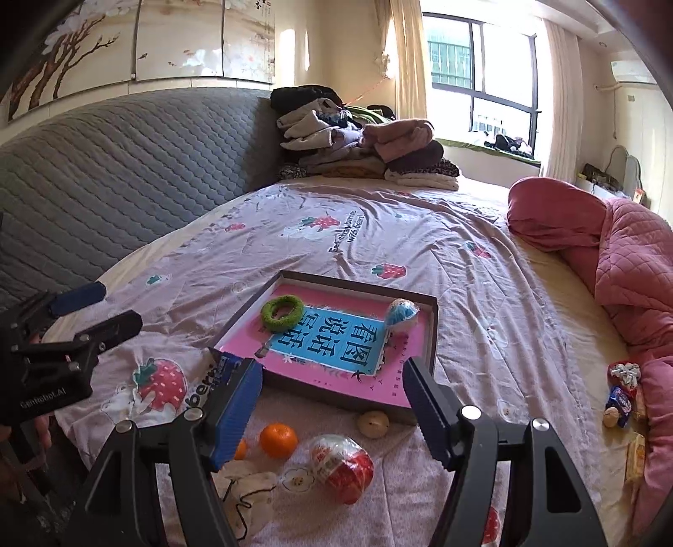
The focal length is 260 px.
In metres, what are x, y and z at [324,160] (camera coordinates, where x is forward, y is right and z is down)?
(1.285, -0.055, -0.738)

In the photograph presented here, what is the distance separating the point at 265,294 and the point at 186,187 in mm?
713

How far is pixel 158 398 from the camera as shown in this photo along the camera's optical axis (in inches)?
11.17

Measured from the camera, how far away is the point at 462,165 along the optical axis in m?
2.302

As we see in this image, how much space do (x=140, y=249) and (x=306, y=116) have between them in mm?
1071

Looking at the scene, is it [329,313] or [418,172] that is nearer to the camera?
[329,313]

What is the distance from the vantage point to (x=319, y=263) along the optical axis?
57.2cm

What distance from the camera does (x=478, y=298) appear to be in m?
0.451

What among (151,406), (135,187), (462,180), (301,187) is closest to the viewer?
(151,406)

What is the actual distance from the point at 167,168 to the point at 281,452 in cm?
97.8

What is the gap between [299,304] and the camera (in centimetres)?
43.0

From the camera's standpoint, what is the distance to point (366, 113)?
1595mm

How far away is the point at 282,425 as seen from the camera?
0.253m

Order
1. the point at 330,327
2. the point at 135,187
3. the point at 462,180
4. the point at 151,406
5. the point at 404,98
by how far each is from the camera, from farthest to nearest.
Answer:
the point at 404,98, the point at 462,180, the point at 135,187, the point at 330,327, the point at 151,406

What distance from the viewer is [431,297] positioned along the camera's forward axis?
0.422 metres

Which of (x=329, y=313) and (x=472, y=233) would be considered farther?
(x=472, y=233)

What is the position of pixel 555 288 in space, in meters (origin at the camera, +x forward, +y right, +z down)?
(0.472, 0.556, -0.015)

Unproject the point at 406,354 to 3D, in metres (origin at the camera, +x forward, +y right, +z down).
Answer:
(0.356, 0.104, 0.086)

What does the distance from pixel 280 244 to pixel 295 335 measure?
319mm

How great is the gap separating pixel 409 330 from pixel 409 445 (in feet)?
0.625

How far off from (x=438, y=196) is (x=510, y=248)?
0.535m

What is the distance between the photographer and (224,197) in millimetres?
1031
